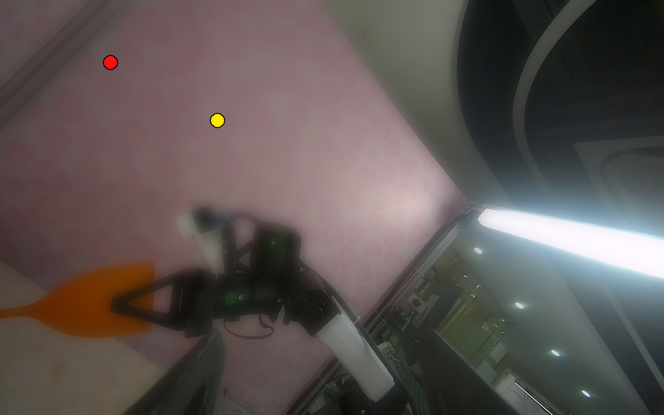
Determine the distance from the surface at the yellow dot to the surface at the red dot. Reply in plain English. Approximately 24.9 cm.
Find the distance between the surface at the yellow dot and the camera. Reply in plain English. It's roughly 61.2 cm from the lens.
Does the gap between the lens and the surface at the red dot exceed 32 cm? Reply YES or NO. YES
